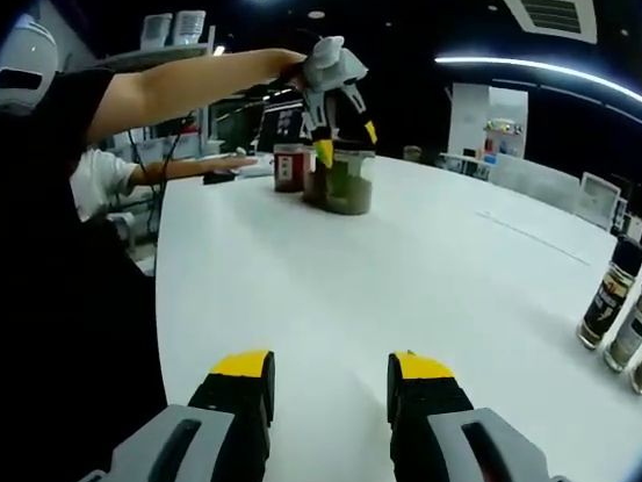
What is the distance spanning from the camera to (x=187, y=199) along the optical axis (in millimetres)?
497

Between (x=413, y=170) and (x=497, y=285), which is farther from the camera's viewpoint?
(x=413, y=170)

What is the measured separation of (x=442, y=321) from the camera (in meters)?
0.181

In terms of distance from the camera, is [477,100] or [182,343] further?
[477,100]

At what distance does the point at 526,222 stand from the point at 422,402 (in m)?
0.581

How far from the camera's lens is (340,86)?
321 millimetres

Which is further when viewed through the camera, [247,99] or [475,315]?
[247,99]

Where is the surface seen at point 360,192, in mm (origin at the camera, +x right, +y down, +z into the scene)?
(64, -79, 390)

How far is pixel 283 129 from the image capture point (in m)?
0.862

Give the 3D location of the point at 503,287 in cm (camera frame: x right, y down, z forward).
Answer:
(20.4, 5.3, 21.6)

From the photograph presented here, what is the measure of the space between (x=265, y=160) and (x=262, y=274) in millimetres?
697

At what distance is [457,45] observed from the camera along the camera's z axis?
7.647 feet

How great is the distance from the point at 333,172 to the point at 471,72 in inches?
211.67

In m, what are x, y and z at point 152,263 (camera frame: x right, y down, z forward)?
(-0.323, 0.043, 0.389)

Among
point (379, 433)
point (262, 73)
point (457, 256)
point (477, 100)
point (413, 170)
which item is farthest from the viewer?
point (477, 100)

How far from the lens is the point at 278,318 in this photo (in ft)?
0.612

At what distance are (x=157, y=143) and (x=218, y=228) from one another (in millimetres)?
2094

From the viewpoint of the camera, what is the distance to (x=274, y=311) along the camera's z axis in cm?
19.4

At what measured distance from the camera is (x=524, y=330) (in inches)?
6.08

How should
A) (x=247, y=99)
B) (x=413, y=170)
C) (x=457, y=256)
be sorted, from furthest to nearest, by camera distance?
(x=247, y=99)
(x=413, y=170)
(x=457, y=256)

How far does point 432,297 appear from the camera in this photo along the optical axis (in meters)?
0.209

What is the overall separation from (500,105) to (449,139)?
173.6 centimetres

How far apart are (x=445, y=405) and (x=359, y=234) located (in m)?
0.284
